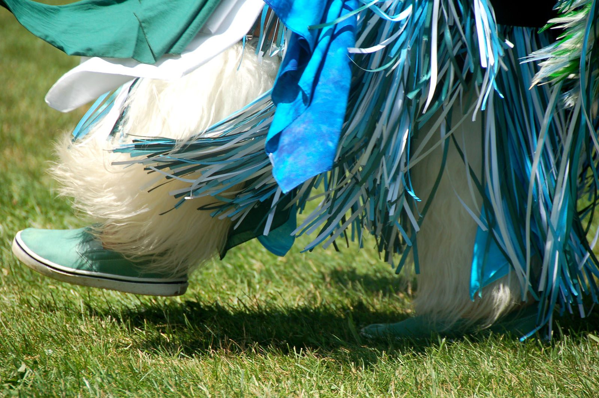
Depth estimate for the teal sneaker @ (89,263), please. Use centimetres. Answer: 146.9 cm
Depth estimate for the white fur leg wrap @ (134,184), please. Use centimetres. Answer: 137.7 cm
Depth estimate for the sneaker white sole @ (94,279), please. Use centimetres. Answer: 146.7 cm
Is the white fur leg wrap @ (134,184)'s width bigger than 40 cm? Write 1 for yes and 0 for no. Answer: 0
